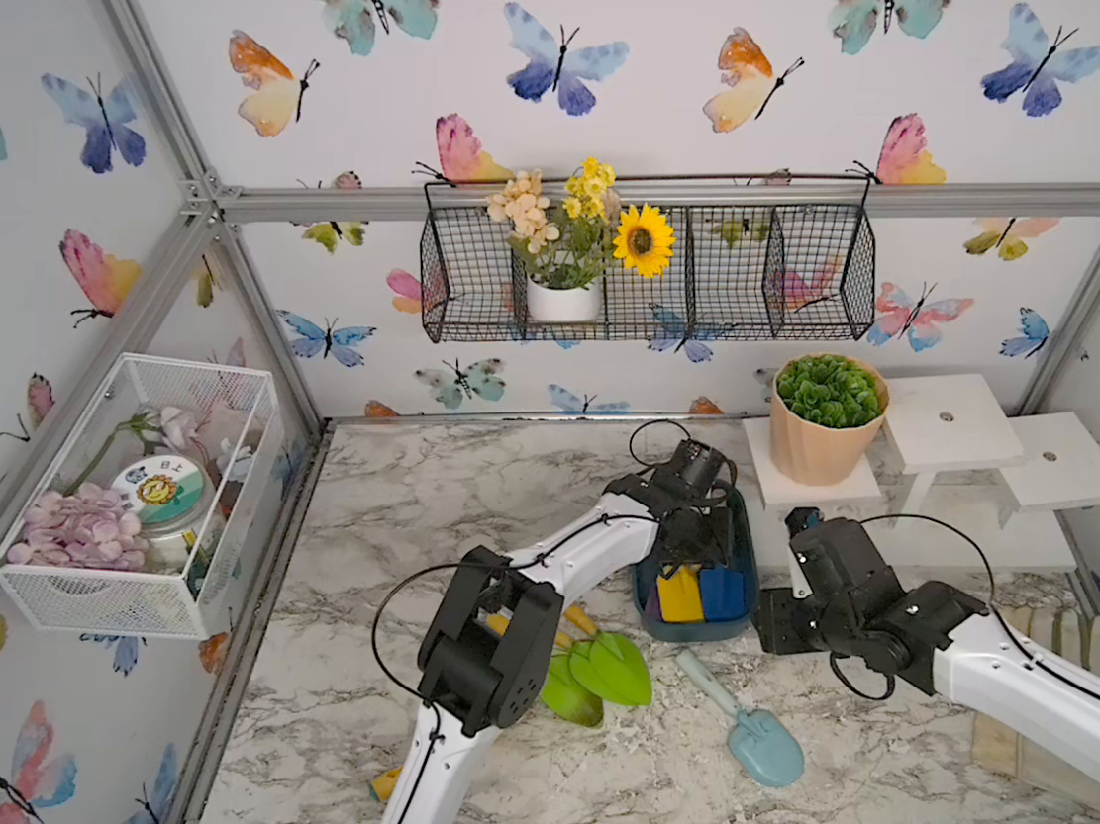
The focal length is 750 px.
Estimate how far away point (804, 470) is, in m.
0.91
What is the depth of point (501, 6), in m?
0.81
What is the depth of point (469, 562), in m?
0.61
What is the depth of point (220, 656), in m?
1.01
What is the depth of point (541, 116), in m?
0.89
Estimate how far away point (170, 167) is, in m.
0.89
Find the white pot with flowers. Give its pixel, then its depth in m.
(576, 228), 0.874 m
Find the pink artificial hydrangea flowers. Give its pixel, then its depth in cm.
(89, 525), 60.9 cm
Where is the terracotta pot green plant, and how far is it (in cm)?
(829, 409), 85.2 cm
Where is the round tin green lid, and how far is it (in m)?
(171, 497), 0.664 m
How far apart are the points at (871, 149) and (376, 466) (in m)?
0.84
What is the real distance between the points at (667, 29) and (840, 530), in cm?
59.1
